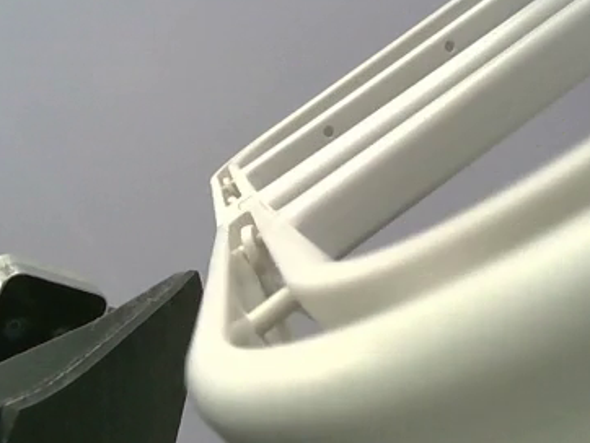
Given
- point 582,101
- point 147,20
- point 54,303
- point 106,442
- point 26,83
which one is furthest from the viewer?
point 26,83

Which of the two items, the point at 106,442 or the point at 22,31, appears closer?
the point at 106,442

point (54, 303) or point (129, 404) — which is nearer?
point (129, 404)

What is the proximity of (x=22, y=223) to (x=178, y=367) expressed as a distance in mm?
619

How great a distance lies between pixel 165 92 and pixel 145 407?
1.720 ft

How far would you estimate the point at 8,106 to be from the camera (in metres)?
0.66

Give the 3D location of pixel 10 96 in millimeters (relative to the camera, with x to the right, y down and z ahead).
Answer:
(-281, -124, 656)

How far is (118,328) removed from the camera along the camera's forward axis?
0.358 feet

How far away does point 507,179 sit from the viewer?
1.761 feet

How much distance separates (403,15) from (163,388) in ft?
1.52

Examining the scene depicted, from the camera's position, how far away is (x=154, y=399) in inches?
4.68

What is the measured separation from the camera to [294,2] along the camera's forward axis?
550 mm

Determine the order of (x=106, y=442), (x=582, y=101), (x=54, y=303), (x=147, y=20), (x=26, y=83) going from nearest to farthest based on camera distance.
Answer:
(x=106, y=442)
(x=54, y=303)
(x=582, y=101)
(x=147, y=20)
(x=26, y=83)

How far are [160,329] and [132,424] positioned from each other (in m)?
0.02

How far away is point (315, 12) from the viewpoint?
0.55 metres

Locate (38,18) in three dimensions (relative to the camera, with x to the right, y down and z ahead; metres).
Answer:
(-0.244, -0.194, 0.627)

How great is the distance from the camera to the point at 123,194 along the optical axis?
648 millimetres

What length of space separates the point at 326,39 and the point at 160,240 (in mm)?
258

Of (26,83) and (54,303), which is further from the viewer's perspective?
(26,83)

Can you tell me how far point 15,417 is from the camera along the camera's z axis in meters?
0.07

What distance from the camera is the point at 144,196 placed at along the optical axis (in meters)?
0.64

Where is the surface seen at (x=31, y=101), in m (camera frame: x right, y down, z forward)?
(-0.258, -0.118, 0.651)

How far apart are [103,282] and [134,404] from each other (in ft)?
1.98
